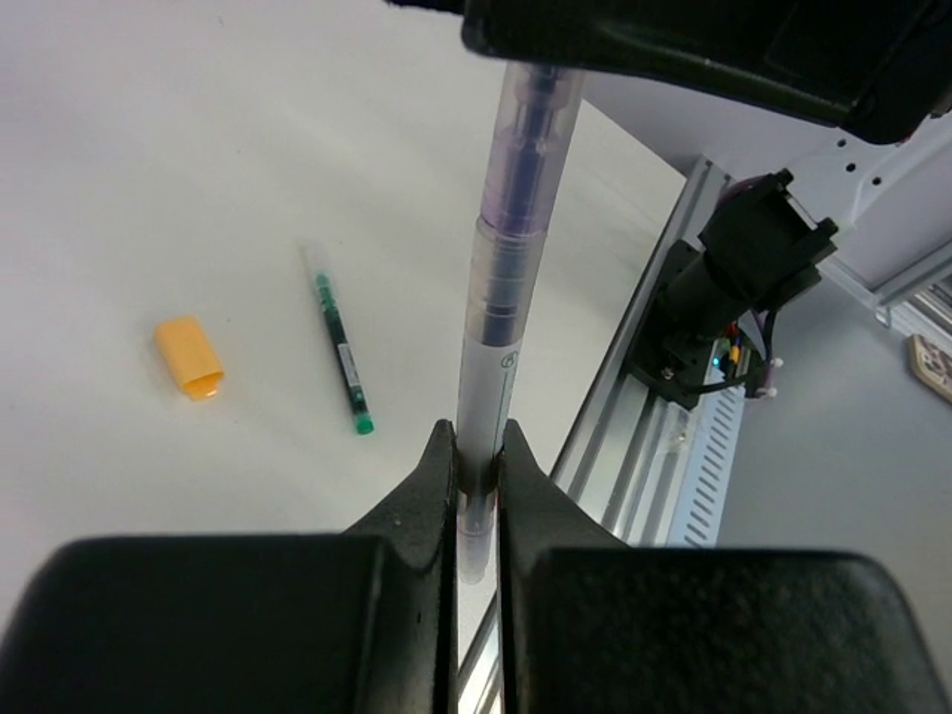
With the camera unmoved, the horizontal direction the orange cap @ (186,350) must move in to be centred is right.
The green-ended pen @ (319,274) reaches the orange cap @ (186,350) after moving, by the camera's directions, 48 mm left, 52 mm down and 81 mm back.
